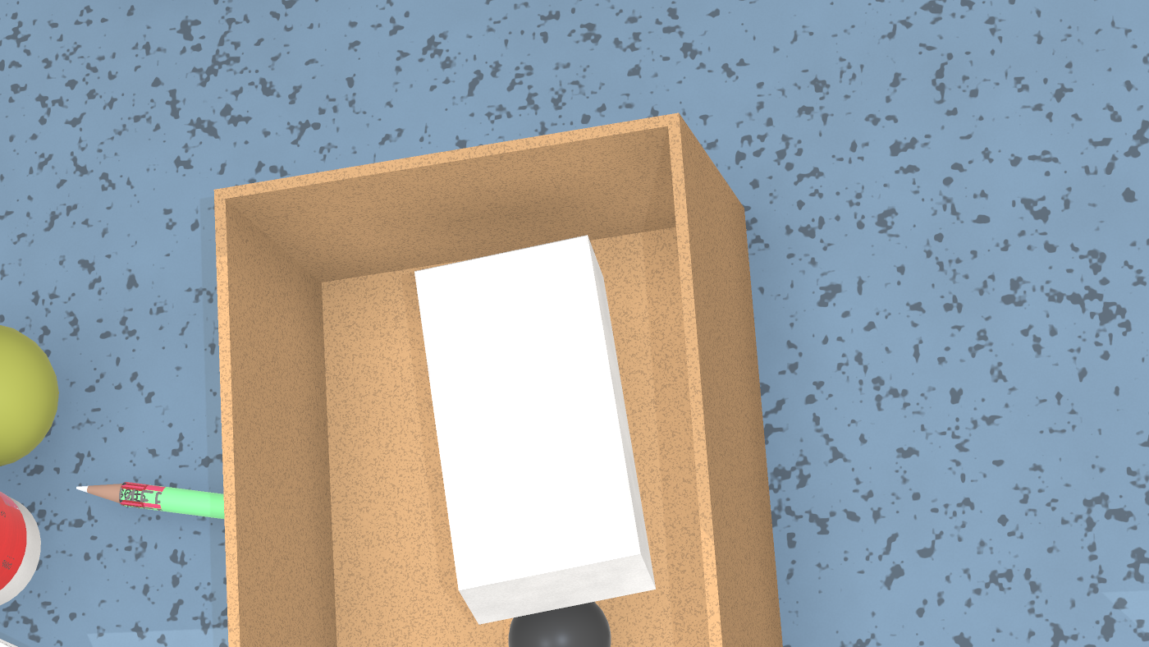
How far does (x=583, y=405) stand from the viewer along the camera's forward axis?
1295mm

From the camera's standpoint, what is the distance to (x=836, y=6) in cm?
139.8

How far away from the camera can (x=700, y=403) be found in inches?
48.59

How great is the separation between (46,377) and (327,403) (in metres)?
0.127

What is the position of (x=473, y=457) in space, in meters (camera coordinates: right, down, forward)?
(-0.041, 0.055, 1.294)

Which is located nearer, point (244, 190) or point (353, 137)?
point (244, 190)

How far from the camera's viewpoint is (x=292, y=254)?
138.7cm

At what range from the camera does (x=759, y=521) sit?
1312mm

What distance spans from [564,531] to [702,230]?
0.134 m

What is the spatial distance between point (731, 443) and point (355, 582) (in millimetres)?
198

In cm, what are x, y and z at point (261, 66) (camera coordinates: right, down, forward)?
(-14.5, -11.9, 146.8)

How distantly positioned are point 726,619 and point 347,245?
0.270 meters

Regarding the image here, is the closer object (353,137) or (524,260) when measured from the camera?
(524,260)

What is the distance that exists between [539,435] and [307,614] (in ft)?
0.440

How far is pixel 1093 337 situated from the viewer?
52.11 inches

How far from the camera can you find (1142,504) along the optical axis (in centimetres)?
129.8

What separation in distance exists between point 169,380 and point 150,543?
7.5 cm

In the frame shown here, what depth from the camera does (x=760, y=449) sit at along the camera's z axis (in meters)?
1.337

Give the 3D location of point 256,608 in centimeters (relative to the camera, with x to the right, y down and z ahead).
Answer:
(-12.9, 11.5, 128.2)

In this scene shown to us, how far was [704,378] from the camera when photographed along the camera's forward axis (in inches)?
49.01

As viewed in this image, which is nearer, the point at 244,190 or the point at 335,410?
the point at 244,190
